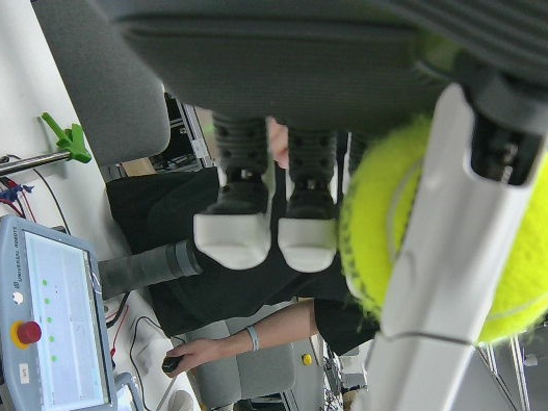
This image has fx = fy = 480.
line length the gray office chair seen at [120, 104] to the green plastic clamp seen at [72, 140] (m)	0.29
